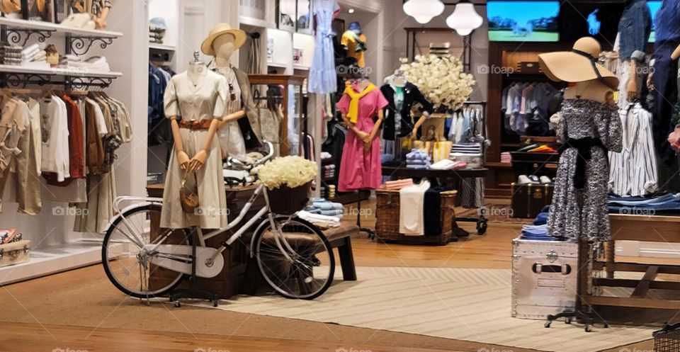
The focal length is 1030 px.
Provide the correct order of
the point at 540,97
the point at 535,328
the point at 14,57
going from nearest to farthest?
1. the point at 535,328
2. the point at 14,57
3. the point at 540,97

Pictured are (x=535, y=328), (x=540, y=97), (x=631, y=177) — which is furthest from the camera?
(x=540, y=97)

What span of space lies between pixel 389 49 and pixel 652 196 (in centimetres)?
754

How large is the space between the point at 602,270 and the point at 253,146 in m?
2.68

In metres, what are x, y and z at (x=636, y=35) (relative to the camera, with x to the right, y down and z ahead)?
(2.24, -1.06, 7.82)

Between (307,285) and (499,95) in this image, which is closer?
(307,285)

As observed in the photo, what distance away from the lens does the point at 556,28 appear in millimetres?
14031

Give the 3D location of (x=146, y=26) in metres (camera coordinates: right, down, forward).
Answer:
(-1.59, -1.23, 8.52)

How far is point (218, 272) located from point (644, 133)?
13.9 ft

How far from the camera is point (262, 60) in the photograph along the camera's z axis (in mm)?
10523

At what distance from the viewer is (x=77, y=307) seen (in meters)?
6.29

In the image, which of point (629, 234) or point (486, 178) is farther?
point (486, 178)

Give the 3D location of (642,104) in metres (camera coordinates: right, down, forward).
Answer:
(2.61, -0.62, 8.90)

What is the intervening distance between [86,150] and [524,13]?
7906 millimetres

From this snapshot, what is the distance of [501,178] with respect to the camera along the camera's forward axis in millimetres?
14211

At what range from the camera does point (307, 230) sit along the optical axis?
21.9 ft

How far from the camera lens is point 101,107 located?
312 inches

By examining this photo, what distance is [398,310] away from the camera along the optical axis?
20.7 feet

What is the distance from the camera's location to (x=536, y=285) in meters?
6.11

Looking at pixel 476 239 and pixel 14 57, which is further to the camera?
pixel 476 239

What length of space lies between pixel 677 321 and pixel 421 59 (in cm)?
507

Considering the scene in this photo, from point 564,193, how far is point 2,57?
12.9 ft

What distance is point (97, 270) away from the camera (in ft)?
25.4
